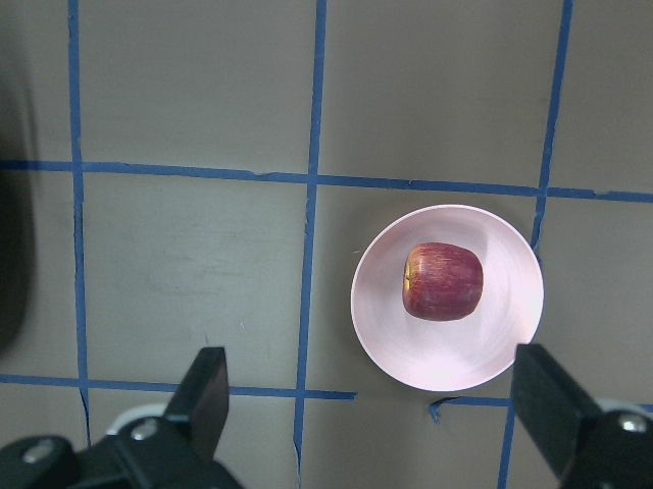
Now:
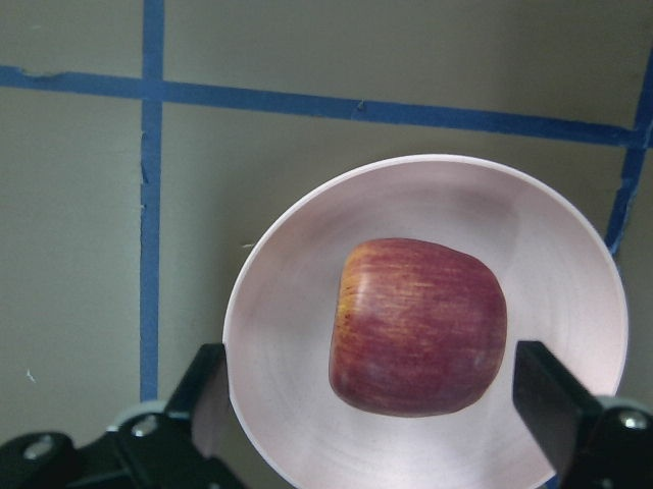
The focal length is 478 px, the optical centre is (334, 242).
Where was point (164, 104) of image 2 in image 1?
[317, 185]
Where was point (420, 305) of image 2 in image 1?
[446, 267]
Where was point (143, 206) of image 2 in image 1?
[306, 234]
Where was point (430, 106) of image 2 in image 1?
[442, 182]
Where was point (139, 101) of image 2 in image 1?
[305, 184]
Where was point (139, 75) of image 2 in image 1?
[306, 172]
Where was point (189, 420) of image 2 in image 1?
on the gripper
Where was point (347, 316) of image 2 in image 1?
[416, 273]
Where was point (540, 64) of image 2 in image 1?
[492, 161]
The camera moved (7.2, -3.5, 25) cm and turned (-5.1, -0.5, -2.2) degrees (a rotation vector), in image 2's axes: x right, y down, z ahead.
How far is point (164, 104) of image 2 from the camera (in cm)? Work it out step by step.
Match in image 1: (317, 185)
Lens distortion: small
Corrected for the turn = (317, 185) rotated by (5.1, 0.5, 2.2) degrees = (324, 141)
Disparity in x = 324 − 164 = 160 px
Pixels from centre = 324 − 334 = -10 px
Depth = (focal length × move right − pixels from centre × move ahead) / disparity = (478 × 7.2 − (-10) × 25) / 160 = (3441.6 − (-250)) / 160 = 3691.6 / 160 = 23.1 cm
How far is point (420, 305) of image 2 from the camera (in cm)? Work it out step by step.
Match in image 1: (446, 267)
Lens distortion: small
Corrected for the turn = (446, 267) rotated by (5.1, 0.5, 2.2) degrees = (450, 229)
Disparity in y = 229 − 305 = -76 px
Pixels from centre = 229 − 242 = -13 px
Depth = (focal length × move down − pixels from centre × move ahead) / disparity = (478 × (-3.5) − (-13) × 25) / (-76) = (-1673 − (-325)) / (-76) = -1348 / (-76) = 17.7 cm
